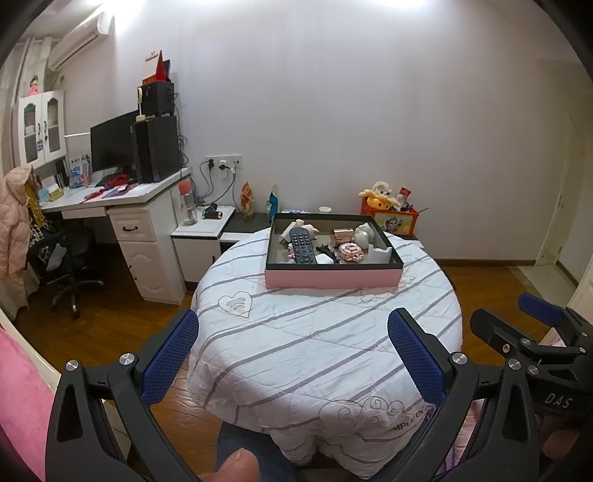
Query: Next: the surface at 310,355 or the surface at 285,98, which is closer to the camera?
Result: The surface at 310,355.
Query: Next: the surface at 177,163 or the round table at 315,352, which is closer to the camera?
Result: The round table at 315,352.
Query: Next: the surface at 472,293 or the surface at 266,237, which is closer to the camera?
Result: The surface at 266,237.
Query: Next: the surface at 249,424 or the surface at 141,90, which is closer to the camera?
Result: The surface at 249,424.
